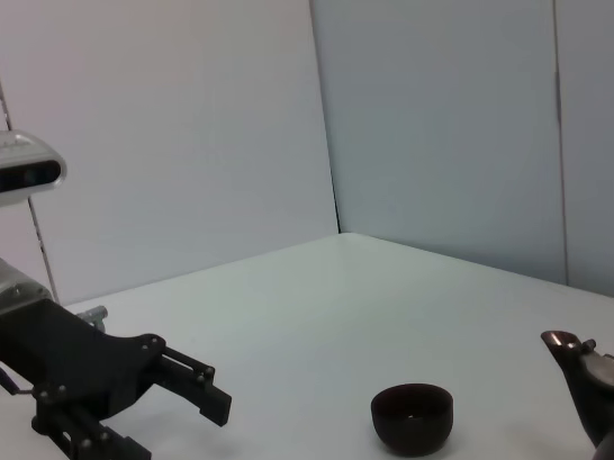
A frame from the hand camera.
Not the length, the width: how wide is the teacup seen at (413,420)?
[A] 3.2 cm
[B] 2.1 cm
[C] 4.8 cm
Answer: C
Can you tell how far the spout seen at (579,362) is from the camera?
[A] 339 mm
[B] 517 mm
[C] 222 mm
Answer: A
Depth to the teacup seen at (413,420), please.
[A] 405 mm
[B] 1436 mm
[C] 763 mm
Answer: A
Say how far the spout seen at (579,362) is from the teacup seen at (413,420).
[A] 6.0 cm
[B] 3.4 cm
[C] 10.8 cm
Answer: C
